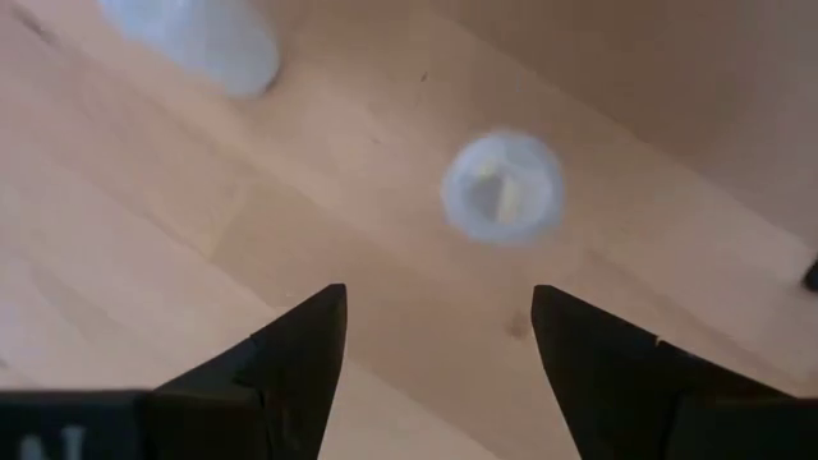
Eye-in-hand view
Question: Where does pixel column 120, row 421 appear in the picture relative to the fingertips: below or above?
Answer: below

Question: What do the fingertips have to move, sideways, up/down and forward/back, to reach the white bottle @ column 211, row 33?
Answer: 7 centimetres left; 7 centimetres up; 4 centimetres forward

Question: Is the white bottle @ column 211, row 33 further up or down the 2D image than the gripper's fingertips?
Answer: up

